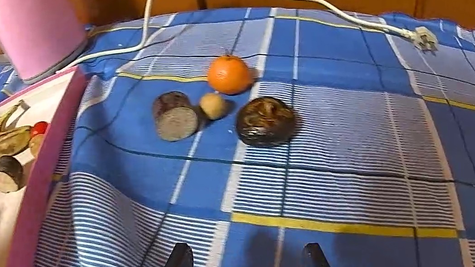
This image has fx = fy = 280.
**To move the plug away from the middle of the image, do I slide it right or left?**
right

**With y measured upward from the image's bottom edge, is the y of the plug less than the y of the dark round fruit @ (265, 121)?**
no

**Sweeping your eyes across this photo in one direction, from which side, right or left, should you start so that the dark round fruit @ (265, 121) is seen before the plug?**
left

